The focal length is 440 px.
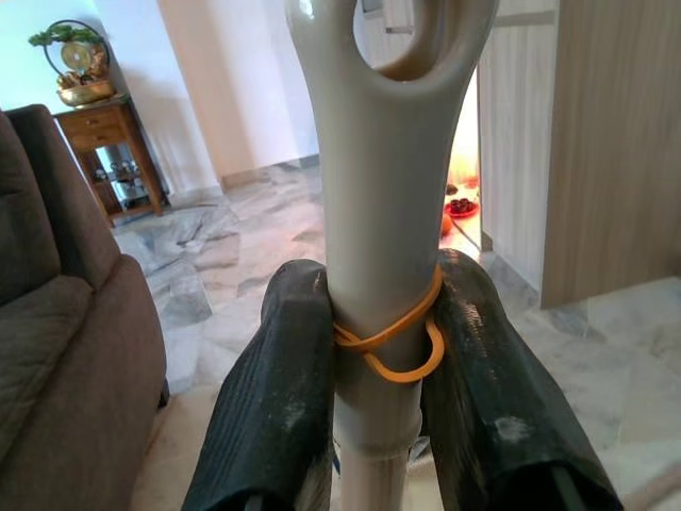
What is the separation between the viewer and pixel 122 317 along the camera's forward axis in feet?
3.12

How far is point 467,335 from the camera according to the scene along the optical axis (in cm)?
6.5

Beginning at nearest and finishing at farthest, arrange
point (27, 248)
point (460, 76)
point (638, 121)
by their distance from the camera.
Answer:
point (460, 76) → point (27, 248) → point (638, 121)

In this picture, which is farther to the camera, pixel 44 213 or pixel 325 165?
pixel 44 213

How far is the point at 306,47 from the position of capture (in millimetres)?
61

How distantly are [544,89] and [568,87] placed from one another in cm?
7.0

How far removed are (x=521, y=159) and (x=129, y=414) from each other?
116.9 centimetres

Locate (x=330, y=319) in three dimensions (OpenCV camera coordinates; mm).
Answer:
(-2, 11, 72)

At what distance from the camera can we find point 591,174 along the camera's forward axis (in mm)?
1105

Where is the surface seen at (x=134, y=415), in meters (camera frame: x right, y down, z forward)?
(-0.446, 0.345, 0.921)

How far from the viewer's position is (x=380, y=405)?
87 millimetres

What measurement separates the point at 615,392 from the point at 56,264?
125.2cm

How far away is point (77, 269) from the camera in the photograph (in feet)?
2.99

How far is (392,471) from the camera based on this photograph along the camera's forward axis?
11.0cm

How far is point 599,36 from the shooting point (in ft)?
3.08

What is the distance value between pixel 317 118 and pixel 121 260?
3.691 ft

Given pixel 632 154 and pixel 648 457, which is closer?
pixel 648 457

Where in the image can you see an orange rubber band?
(400, 376)
